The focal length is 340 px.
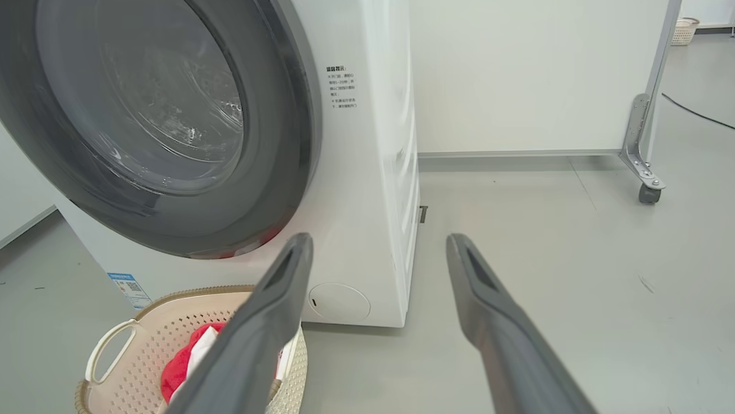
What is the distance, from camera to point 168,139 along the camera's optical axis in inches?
19.41

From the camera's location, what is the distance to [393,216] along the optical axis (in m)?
0.474

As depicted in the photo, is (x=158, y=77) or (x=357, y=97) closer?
(x=357, y=97)

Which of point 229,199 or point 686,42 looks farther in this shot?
point 686,42

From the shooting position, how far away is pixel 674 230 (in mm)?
744

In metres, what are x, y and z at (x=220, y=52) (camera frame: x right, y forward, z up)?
(-0.160, 0.374, 0.169)

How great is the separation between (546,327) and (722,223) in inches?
21.14

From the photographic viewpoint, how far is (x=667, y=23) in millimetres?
738

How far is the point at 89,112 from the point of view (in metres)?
0.472

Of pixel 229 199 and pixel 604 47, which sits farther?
pixel 604 47

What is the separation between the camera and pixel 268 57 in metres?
0.320

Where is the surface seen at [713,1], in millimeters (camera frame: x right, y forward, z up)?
(2353, 2225, 1401)

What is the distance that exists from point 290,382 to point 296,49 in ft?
1.284

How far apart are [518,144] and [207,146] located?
0.827 meters

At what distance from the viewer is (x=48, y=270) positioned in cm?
91.2

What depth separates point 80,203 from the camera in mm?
503

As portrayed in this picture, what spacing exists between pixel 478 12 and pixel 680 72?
4.957ft

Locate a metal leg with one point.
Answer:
(637, 122)

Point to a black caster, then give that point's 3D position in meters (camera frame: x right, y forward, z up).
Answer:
(648,195), at (0.676, 0.819, 0.029)

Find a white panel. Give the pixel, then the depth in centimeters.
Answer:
(533, 52), 83.0 centimeters
